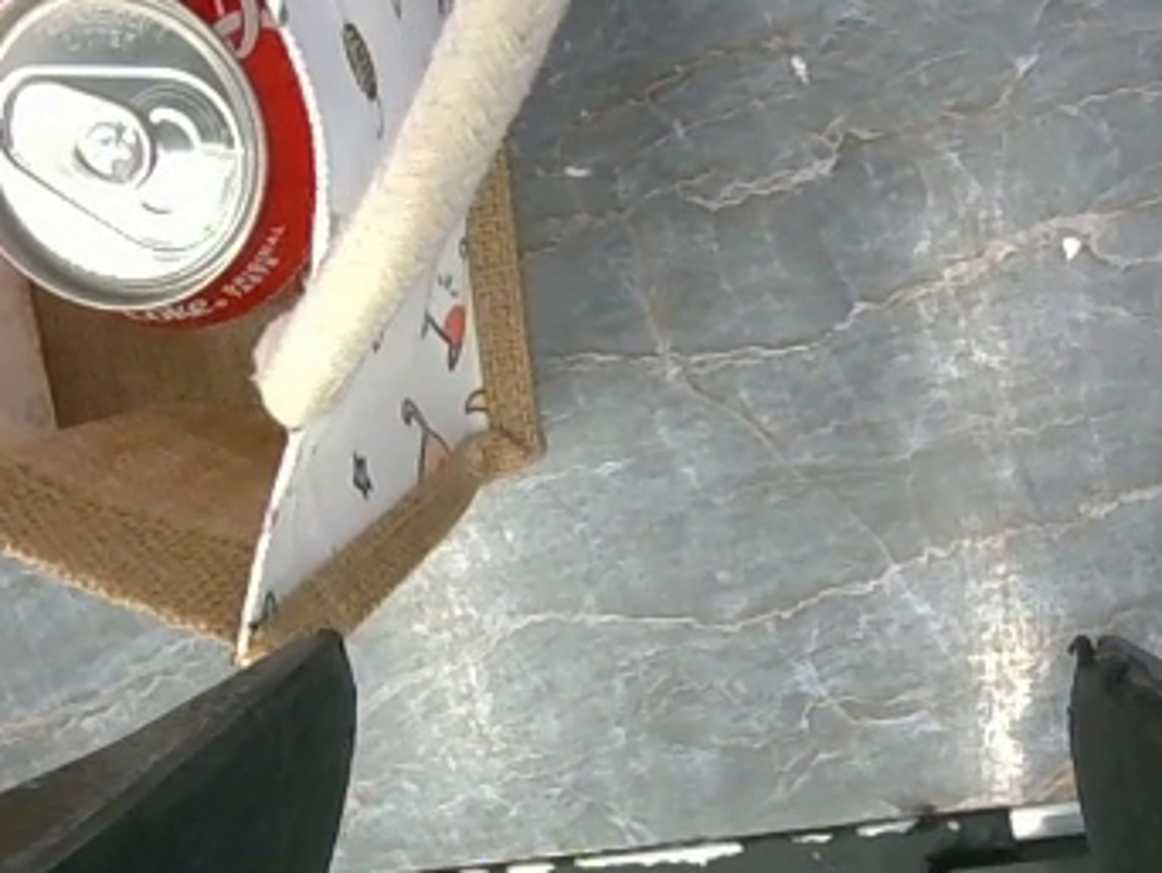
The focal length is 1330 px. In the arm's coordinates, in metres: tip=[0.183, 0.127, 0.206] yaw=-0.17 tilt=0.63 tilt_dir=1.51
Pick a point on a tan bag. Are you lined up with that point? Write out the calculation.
Tan bag: pixel (137, 504)
Where the gripper would land if lowered vertically: (772, 396)
Error right in the picture ≈ -0.105 m
Error up in the picture ≈ 0.001 m
Picture right, in the arm's axes = (cos(yaw), sin(yaw)) = (cos(-0.17), sin(-0.17)) = (0.986, -0.169)
Picture up, in the arm's axes = (-sin(yaw), cos(yaw)) = (0.169, 0.986)
Move = error right × picture right + error up × picture up = -0.105 × (0.986, -0.169) + 0.001 × (0.169, 0.986) = (-0.103, 0.019) m
New position = tip + move = (0.183, 0.127) + (-0.103, 0.019) = (0.080, 0.146) m
Distance to move = √((-0.103)² + 0.019²) = 0.105 m
Lined up (within 0.02 m)? 0.105 ≥ 0.02, so no
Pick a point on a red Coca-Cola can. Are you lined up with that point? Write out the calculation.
Red Coca-Cola can: pixel (130, 113)
Where the gripper would land if lowered vertically: (772, 396)
Error right in the picture ≈ -0.101 m
Error up in the picture ≈ 0.066 m
Picture right, in the arm's axes = (cos(yaw), sin(yaw)) = (cos(-0.17), sin(-0.17)) = (0.986, -0.169)
Picture up, in the arm's axes = (-sin(yaw), cos(yaw)) = (0.169, 0.986)
Move = error right × picture right + error up × picture up = -0.101 × (0.986, -0.169) + 0.066 × (0.169, 0.986) = (-0.088, 0.082) m
New position = tip + move = (0.183, 0.127) + (-0.088, 0.082) = (0.095, 0.209) m
Distance to move = √((-0.088)² + 0.082²) = 0.120 m
Lined up (within 0.02 m)? 0.120 ≥ 0.02, so no
